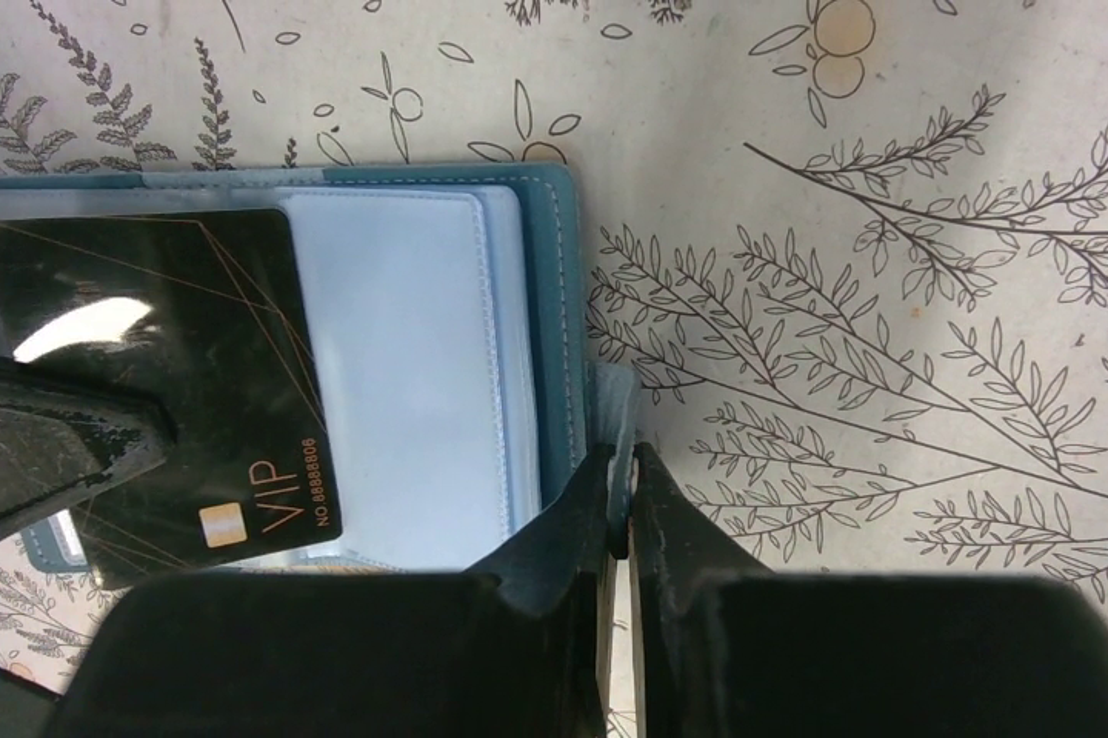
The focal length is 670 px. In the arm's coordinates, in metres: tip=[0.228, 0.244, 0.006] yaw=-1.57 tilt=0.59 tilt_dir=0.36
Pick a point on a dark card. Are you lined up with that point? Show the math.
Dark card: pixel (151, 303)
Going straight down, the gripper lands at: (626, 452)
Offset right in the picture ≈ -0.097 m
Offset up in the picture ≈ 0.036 m
Picture right, in the arm's axes = (cos(yaw), sin(yaw)) = (cos(-1.57), sin(-1.57)) = (0.001, -1.000)
Picture up, in the arm's axes = (-sin(yaw), cos(yaw)) = (1.000, 0.001)
Move = offset right × picture right + offset up × picture up = -0.097 × (0.001, -1.000) + 0.036 × (1.000, 0.001) = (0.036, 0.097) m
Target = tip + move = (0.228, 0.244) + (0.036, 0.097) = (0.264, 0.341) m
Length of the move = √(0.036² + 0.097²) = 0.103 m
Lined up (within 0.02 m)? 0.103 ≥ 0.02, so no
